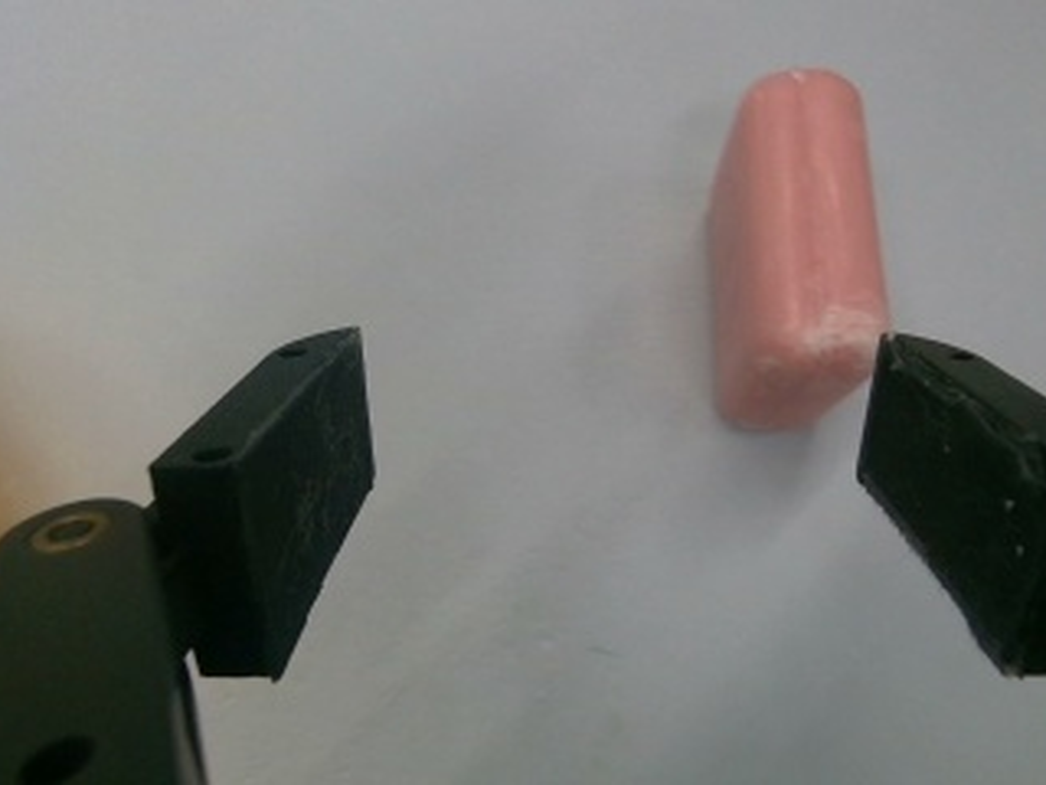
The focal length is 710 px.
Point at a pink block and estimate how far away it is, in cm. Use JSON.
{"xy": [792, 246], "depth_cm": 15.6}
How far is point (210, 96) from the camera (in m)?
0.236
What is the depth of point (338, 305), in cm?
21.0
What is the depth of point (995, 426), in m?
0.080
